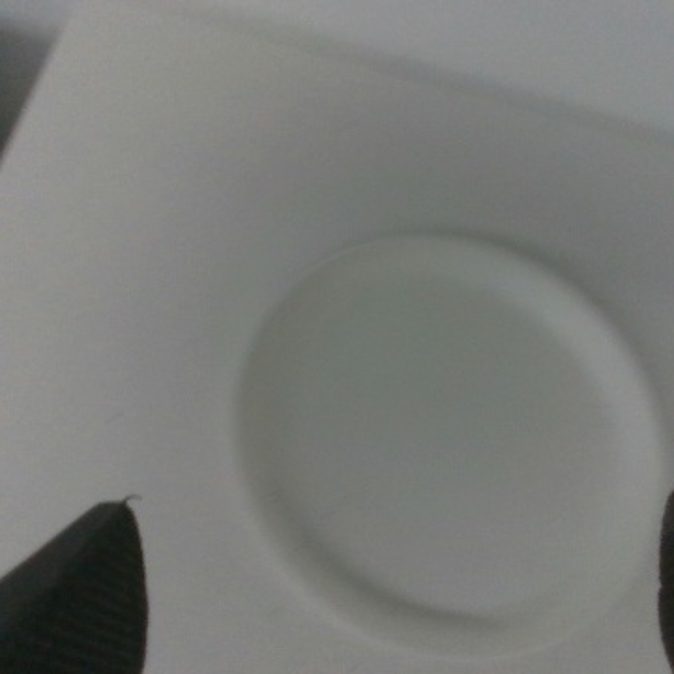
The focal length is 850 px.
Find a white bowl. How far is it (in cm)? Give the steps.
Location: (446, 440)
Endpoints: (236, 444), (663, 444)
Span in the image = 663 - 236 = 427 px
True span ≈ 20.3 cm
Depth = focal length × true span / span in the image = 850 × 20.3 / 427 = 40.4 cm
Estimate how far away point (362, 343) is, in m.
0.41
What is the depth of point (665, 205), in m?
0.48
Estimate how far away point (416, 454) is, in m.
0.39
